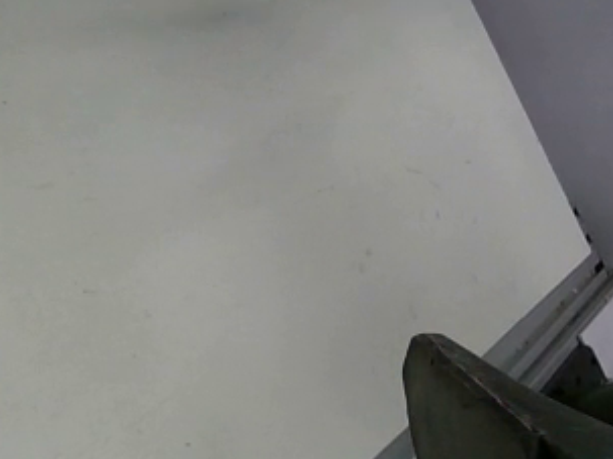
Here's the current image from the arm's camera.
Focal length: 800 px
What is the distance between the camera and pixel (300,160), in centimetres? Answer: 51.2
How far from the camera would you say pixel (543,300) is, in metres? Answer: 0.691
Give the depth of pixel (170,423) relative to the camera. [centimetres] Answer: 37.1
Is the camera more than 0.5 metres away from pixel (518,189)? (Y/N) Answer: Y
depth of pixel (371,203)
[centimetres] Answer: 55.2
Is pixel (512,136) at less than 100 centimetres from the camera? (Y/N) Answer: Y
